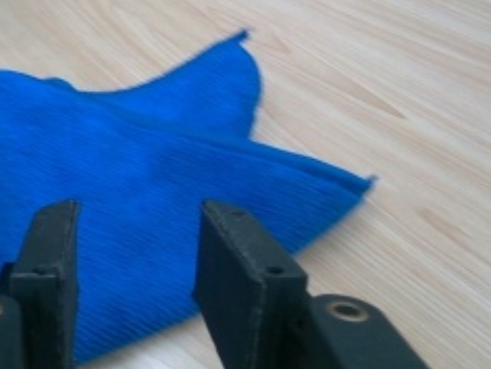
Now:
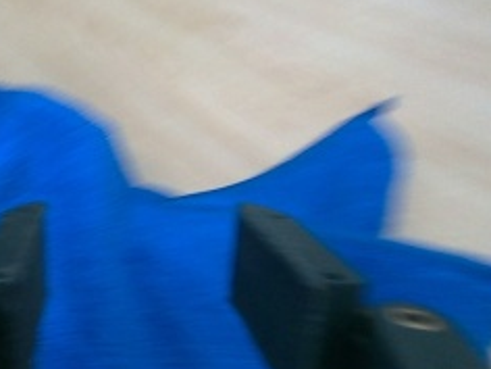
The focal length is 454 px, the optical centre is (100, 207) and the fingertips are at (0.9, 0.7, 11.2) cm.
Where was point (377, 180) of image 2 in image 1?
[242, 88]
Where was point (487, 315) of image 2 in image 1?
[331, 209]
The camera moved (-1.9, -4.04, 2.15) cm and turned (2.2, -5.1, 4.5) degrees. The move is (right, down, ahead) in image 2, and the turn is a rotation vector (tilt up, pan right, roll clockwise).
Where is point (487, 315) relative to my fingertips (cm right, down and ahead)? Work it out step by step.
In image 1: (331, 209)
Lens distortion: small
With the camera's turn undone = (331, 209) rotated by (-2.2, 5.1, -4.5) degrees = (385, 206)
Shift in y = 206 - 315 = -109 px
Pixels from centre = 206 - 207 = -1 px
Depth = (focal length · move down - pixels from centre · move ahead) / shift = (454 · (-4.04) - (-1) · 2.15) / (-109) = (-1834.16 - (-2.15)) / (-109) = -1832.01 / (-109) = 16.8 cm
Right of the camera ≈ 14.5 cm
Down from the camera ≈ 4.0 cm
Offset = (right, down, depth) - fingertips = (14.5, 4.0, 16.8) - (0.9, 0.7, 11.2) = (13.6, 3.3, 5.6) cm
Between the fingers? no
